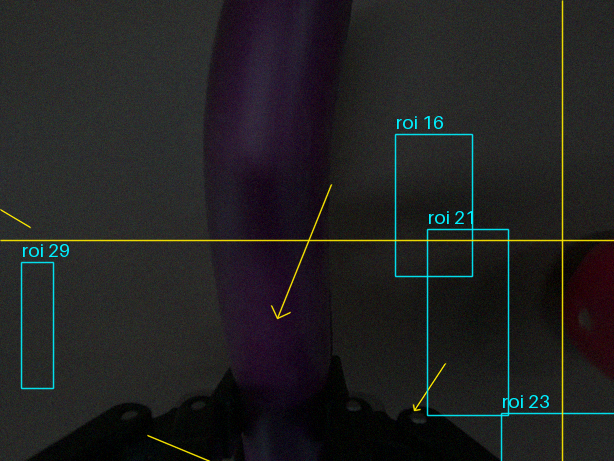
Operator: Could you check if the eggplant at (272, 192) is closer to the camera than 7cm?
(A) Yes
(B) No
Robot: B
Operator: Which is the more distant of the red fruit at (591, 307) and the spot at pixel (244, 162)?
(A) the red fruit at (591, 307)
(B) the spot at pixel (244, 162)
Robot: A
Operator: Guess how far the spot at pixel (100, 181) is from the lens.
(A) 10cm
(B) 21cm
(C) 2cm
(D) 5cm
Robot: B
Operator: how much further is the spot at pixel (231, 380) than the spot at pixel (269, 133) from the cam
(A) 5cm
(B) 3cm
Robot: A
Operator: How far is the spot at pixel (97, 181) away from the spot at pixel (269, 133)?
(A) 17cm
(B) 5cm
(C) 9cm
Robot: A
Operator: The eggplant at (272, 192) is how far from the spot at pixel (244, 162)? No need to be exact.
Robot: 1cm
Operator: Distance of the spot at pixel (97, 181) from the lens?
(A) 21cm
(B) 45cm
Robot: A
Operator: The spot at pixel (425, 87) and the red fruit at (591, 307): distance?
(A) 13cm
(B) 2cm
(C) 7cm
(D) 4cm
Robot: A
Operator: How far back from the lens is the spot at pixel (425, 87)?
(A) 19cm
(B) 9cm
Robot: A
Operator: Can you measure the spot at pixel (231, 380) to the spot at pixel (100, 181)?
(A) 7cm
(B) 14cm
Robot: B
